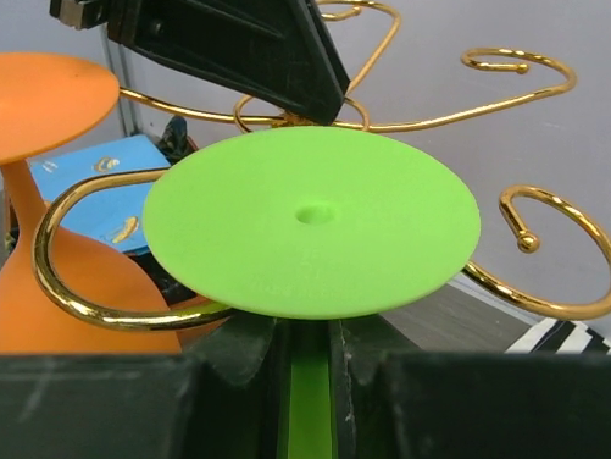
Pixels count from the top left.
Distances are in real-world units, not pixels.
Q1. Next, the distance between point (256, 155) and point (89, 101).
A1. 0.064 metres

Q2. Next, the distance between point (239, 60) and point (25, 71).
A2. 0.073 metres

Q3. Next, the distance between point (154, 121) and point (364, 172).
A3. 0.813 metres

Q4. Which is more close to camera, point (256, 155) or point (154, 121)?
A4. point (256, 155)

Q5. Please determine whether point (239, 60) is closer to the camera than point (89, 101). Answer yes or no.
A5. no

